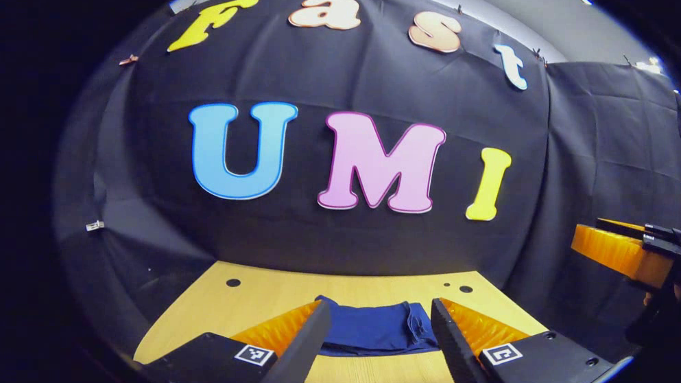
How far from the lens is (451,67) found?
41.4cm

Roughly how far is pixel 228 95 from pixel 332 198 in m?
0.368

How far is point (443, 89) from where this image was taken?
1.407 feet

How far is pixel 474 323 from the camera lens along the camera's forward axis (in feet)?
0.230

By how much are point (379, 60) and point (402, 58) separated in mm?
56

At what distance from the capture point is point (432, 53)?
15.93 inches

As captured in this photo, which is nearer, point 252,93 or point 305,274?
point 252,93

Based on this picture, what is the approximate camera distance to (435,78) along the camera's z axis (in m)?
0.419

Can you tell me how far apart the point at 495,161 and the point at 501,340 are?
1.950 feet

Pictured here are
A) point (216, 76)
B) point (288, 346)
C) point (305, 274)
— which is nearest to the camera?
point (288, 346)

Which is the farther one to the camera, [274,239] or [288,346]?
[274,239]

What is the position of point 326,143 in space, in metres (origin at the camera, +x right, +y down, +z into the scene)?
(-0.033, -0.117, 0.468)

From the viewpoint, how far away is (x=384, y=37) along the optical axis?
388mm

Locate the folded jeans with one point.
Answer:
(378,327)

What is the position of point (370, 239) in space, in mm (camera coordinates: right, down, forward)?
(74, 138, 533)

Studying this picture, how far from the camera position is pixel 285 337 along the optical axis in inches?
2.91

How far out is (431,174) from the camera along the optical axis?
49.0 cm

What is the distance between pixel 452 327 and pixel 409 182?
442 mm
